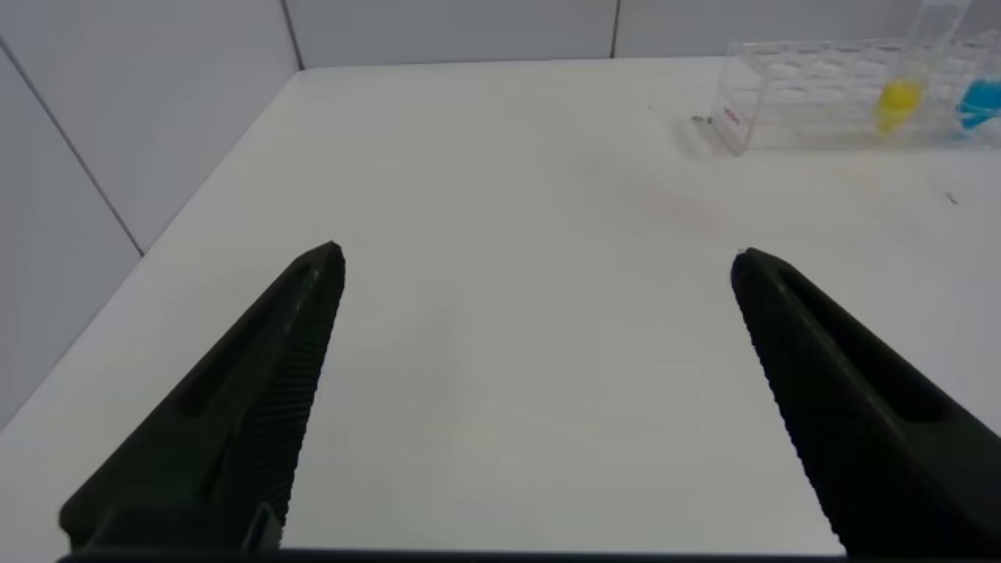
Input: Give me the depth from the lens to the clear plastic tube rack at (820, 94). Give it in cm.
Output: 45.3 centimeters
